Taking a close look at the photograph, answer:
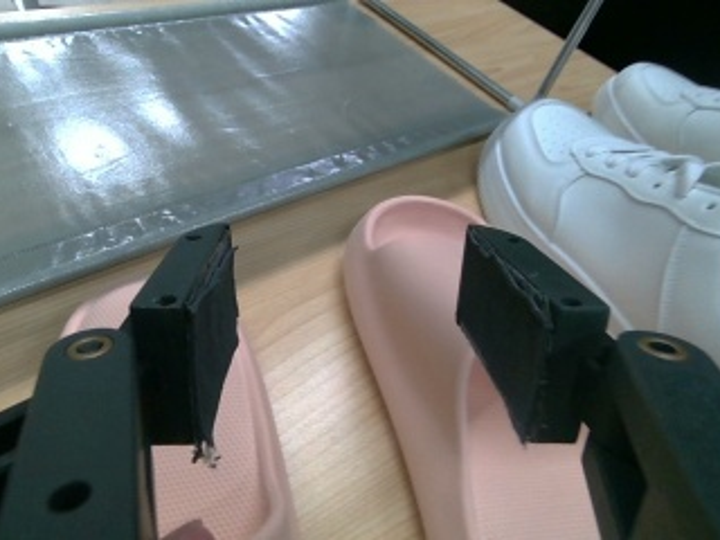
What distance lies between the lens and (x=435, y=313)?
0.677ft

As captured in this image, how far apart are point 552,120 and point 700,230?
0.462ft

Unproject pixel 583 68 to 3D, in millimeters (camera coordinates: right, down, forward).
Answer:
(252, -228, 574)

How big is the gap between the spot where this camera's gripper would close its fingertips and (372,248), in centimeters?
14.7

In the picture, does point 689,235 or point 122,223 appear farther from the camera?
point 122,223

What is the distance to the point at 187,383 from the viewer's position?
0.258ft

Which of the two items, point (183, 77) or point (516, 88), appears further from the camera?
point (516, 88)

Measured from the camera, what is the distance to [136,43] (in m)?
0.39

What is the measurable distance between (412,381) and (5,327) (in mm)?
192

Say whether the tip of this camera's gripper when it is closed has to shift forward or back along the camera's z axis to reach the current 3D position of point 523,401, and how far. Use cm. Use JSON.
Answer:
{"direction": "back", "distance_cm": 2.3}

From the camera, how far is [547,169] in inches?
12.57

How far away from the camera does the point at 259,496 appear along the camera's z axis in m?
0.20

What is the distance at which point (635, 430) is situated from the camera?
0.07 metres

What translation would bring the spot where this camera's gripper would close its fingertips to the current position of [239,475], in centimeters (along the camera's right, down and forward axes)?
(-5.1, 8.5, 9.1)

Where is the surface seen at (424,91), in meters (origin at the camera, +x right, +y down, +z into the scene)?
(0.057, -0.163, 0.450)

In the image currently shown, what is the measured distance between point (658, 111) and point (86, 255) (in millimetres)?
446

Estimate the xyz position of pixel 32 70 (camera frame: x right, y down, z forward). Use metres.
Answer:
(-0.240, -0.146, 0.336)

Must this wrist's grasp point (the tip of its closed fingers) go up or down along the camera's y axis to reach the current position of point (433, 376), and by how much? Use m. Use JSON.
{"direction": "down", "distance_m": 0.042}

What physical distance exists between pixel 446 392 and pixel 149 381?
14.2 centimetres

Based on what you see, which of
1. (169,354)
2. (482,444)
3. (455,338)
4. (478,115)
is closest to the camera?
(169,354)

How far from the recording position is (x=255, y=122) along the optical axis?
0.36 meters

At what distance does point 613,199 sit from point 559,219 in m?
0.03

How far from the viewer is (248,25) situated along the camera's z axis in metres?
0.45

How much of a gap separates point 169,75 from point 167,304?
1.168ft

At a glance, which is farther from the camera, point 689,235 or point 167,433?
point 689,235

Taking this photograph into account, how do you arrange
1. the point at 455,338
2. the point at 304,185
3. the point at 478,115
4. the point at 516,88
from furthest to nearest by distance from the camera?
the point at 516,88, the point at 478,115, the point at 304,185, the point at 455,338

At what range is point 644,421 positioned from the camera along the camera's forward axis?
2.53 inches
